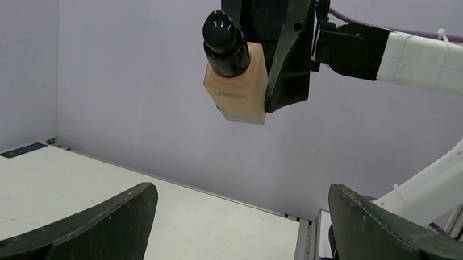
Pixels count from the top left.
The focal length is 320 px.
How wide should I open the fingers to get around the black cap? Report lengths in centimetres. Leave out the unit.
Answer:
2.2
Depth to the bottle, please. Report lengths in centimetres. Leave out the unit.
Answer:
18.3
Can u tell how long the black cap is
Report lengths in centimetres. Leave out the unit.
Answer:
3.6
